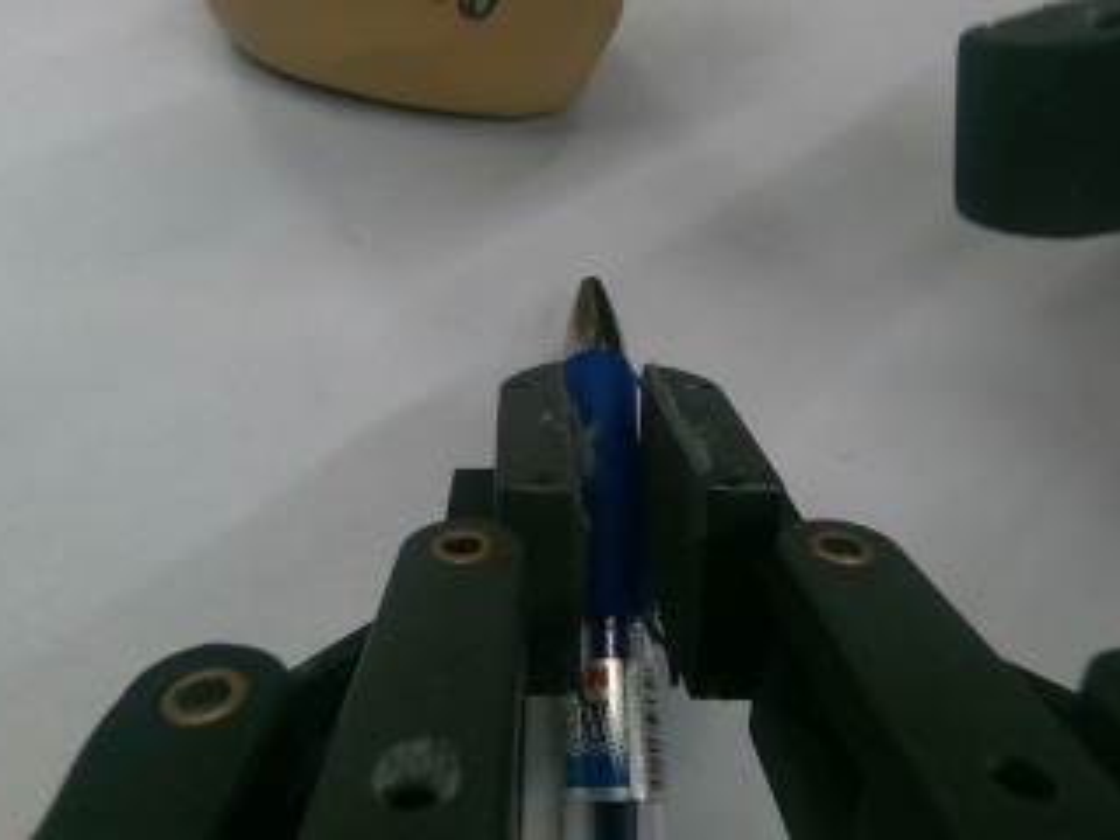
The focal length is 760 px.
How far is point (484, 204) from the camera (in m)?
0.142
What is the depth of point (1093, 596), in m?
0.125
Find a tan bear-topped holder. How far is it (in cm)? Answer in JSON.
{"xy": [460, 57], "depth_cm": 13.4}
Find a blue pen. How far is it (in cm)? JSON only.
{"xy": [614, 761], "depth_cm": 7.8}
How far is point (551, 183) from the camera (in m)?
0.148
